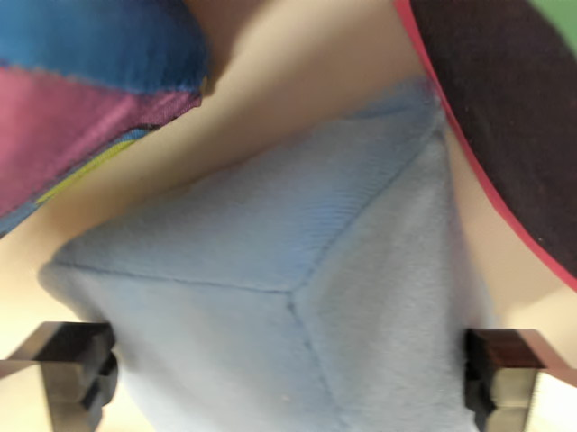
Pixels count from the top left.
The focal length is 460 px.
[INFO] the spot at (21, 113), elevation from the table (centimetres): 7
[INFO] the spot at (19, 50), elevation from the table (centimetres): 7
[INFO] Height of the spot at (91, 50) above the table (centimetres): 6
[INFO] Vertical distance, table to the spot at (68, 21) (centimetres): 7
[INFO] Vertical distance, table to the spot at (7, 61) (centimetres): 7
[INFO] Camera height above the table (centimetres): 11
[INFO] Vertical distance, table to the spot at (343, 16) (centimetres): 0
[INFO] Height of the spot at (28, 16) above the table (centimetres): 7
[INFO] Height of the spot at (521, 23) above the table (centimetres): 6
